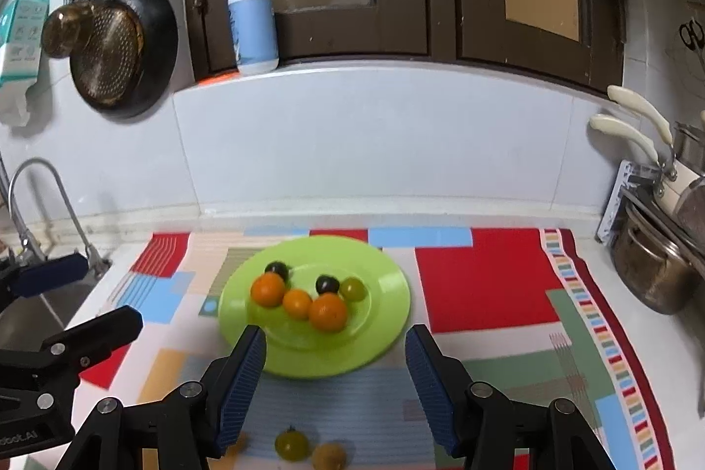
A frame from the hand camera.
Operator: In this photo, which way should my eyes move to go from the tap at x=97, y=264 to the orange fruit at x=326, y=311, right or left?
Robot: right
Operator: If you flipped this picture across its vertical axis, on which side of the tap would the green tomato at x=351, y=289 be: right or left?
Robot: left
Operator: If someone subtracted the length of the green plate at x=299, y=351 from the length of the orange fruit at x=326, y=311 and got a positive number, did they make an error?
Robot: yes
Operator: Does the tap miss out on being the less distant of it and the orange fruit at x=326, y=311 from the lens?
Robot: yes
